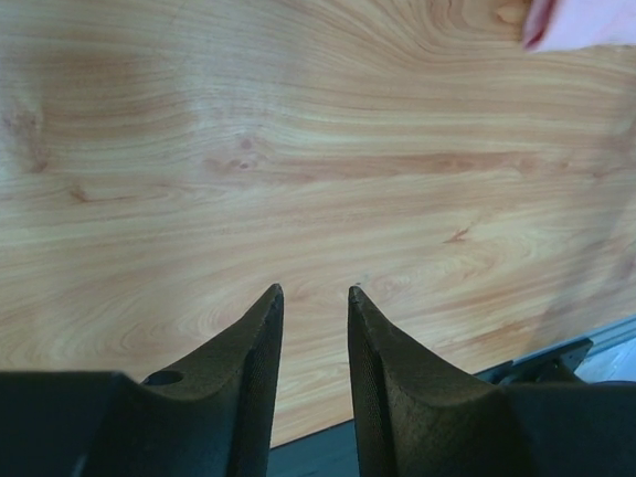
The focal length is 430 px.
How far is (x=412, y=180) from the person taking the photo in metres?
0.278

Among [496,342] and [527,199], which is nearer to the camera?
[527,199]

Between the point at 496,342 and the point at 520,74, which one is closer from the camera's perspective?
the point at 520,74

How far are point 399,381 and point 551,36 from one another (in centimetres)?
26.5

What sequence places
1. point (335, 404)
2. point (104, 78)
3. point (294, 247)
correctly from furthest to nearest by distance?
point (335, 404) → point (294, 247) → point (104, 78)

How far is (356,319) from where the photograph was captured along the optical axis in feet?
0.389

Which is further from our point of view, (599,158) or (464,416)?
(599,158)

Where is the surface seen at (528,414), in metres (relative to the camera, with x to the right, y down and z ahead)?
(0.016, 0.013, 0.032)

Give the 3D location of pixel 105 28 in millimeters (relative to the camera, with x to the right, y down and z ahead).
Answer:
(-80, -79, 160)

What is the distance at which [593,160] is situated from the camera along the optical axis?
0.368 metres

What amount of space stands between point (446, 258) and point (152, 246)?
0.225 m

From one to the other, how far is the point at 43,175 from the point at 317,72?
0.130m

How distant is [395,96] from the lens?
237mm

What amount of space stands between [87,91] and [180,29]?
0.145 feet

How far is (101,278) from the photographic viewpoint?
0.704 ft

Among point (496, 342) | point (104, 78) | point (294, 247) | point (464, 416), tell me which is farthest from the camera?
point (496, 342)

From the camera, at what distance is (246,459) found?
73 millimetres

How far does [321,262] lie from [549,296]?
1.075ft

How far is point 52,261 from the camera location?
0.651 feet

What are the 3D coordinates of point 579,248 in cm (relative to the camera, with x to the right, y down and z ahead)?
(27.5, 1.1, 45.0)

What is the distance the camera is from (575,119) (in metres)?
0.325

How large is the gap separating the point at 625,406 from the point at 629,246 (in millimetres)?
594

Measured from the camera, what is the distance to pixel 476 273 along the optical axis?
37.8 centimetres
